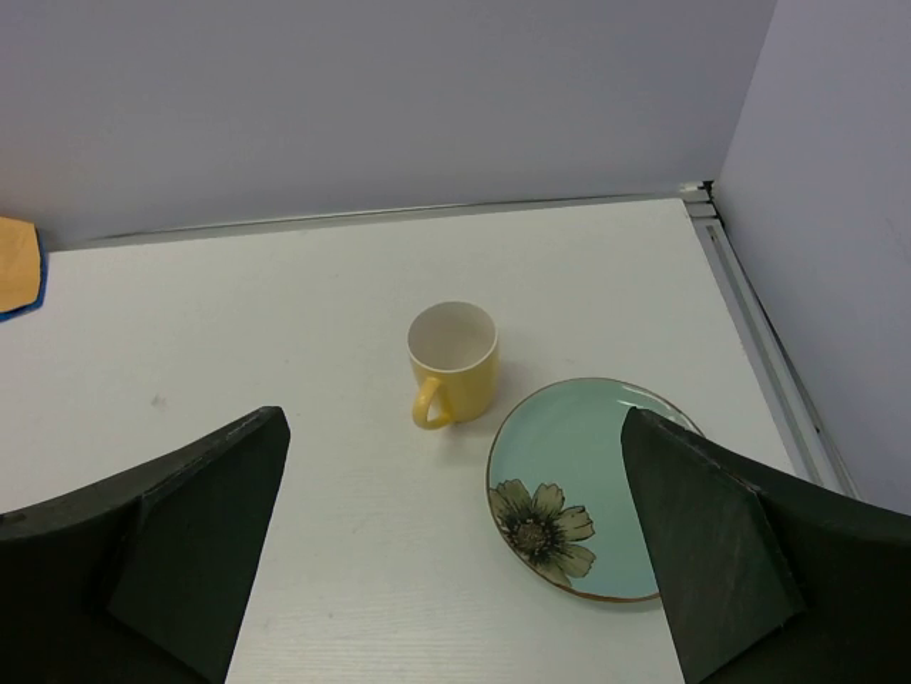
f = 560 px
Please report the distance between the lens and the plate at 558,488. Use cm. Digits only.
48.3
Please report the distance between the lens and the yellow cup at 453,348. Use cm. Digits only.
52.3
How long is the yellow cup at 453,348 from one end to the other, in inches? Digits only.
4.2
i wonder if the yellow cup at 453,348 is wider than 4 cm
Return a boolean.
true
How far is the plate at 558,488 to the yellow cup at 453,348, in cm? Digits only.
15.5
